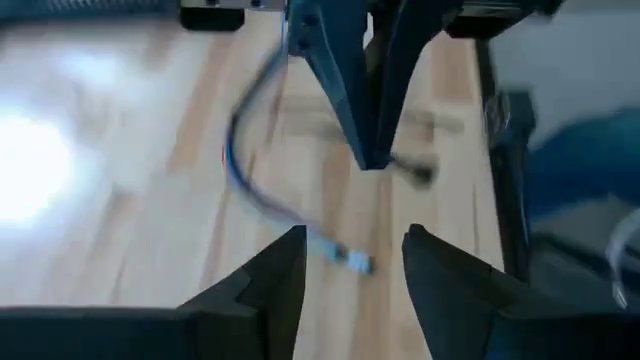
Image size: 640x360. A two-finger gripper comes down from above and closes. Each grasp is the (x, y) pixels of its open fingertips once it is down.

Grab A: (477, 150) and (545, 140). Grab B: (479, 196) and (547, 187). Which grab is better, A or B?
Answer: A

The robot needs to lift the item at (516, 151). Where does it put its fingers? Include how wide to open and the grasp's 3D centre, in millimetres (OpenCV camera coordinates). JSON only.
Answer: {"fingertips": [[475, 141], [542, 132]], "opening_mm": 64, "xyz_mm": [182, -44, 314]}

